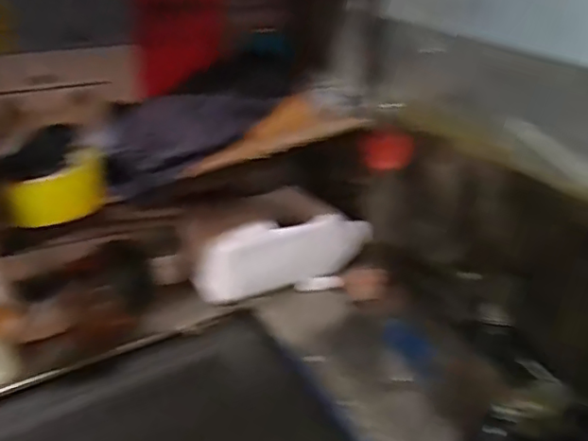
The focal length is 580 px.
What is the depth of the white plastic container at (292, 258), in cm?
97.3
